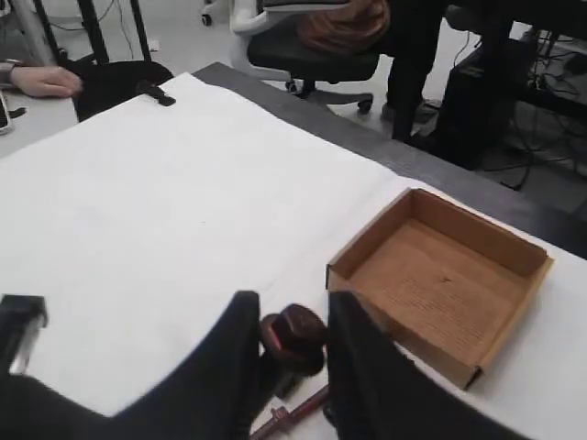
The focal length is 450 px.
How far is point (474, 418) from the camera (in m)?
0.066
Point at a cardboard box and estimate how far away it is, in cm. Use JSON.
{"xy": [449, 276], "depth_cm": 45.6}
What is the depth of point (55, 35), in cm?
248.8
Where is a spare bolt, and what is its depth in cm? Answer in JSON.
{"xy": [289, 417], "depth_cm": 34.5}
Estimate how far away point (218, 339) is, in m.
0.090
